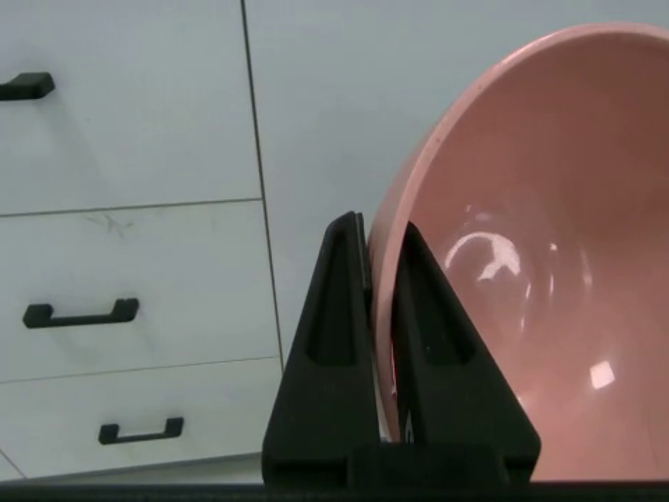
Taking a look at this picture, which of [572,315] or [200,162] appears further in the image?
[200,162]

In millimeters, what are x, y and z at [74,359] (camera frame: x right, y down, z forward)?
(-278, 116, 491)

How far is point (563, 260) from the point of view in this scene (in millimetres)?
188

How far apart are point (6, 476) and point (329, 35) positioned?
0.70 m

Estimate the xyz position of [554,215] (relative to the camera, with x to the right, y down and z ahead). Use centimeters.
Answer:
(8.8, -1.4, 18.2)

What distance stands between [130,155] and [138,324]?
0.625 feet

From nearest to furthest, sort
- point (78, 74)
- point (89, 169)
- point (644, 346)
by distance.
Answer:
point (644, 346), point (78, 74), point (89, 169)

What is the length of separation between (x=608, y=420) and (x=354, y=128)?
0.874 ft

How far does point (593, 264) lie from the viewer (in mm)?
186

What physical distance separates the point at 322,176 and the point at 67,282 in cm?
25.8

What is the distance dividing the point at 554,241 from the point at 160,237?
0.33m

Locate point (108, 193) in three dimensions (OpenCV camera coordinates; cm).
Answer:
(-18.4, -4.7, 37.6)

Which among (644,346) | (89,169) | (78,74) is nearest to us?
(644,346)

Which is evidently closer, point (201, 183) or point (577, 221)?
point (577, 221)

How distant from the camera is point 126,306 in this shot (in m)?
0.44

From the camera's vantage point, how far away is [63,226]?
15.39 inches

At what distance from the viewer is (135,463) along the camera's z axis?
0.63 metres

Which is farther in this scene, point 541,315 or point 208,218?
point 208,218

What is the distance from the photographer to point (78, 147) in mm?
350

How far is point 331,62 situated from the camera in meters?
0.33

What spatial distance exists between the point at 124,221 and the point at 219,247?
82mm

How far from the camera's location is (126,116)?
0.34 m

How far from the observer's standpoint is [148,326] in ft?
1.55
